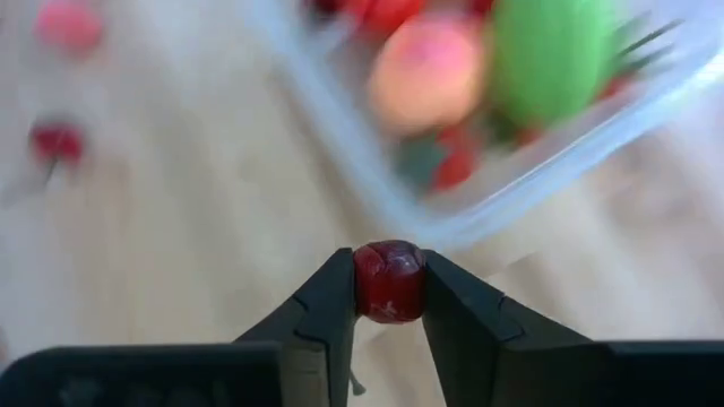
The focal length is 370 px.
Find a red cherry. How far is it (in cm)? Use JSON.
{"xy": [390, 259], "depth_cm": 9.5}
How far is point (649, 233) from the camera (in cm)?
19.9
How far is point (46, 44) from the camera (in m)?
0.203
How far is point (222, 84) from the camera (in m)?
0.203
